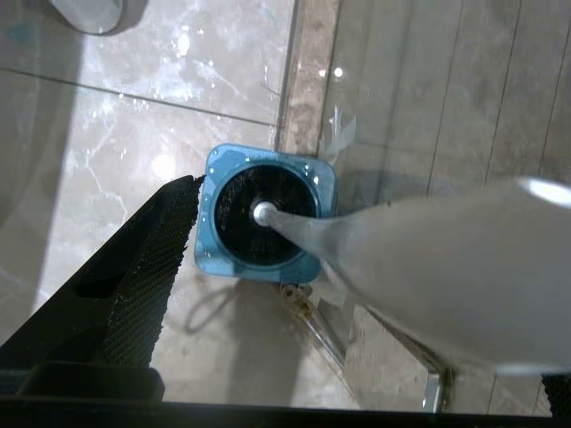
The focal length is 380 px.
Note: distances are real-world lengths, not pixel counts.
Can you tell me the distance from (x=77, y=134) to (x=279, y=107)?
0.745 feet

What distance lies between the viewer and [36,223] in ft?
1.413

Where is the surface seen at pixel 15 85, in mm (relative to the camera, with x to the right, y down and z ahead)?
(-282, -134, 415)

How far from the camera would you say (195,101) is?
44.8 cm

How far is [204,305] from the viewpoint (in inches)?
18.68

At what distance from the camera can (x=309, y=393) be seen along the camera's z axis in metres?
0.507

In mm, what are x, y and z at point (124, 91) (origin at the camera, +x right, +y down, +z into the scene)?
(-177, -136, 434)

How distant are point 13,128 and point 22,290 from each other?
176 mm

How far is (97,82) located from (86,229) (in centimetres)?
16.2

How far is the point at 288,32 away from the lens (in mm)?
461

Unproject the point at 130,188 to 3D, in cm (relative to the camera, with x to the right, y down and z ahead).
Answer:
(-17.5, -2.9, 44.4)

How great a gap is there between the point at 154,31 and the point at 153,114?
0.298 ft

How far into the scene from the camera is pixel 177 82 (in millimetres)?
443

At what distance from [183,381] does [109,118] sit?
32.2 cm

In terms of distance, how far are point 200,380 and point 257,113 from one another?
0.337 meters

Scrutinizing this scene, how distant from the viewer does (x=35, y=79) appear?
41.8 cm

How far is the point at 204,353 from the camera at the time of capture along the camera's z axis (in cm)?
48.0

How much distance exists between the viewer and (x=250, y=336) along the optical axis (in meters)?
0.490
